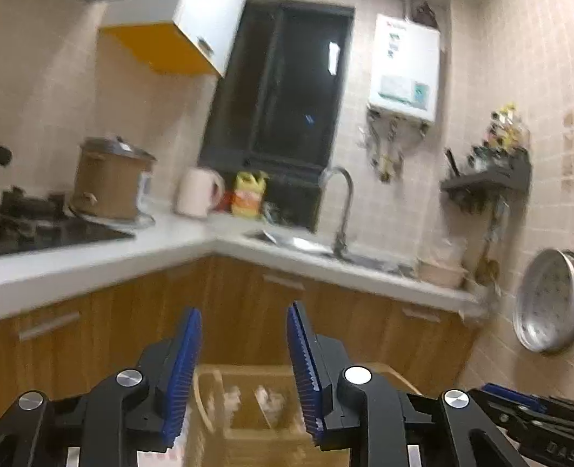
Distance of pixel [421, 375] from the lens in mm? 1106
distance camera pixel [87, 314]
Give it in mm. 518
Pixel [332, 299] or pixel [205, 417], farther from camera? pixel [332, 299]
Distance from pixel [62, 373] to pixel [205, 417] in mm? 477
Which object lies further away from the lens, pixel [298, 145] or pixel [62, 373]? pixel [298, 145]
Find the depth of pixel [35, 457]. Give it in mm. 41
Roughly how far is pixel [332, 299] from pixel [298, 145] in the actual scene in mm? 930
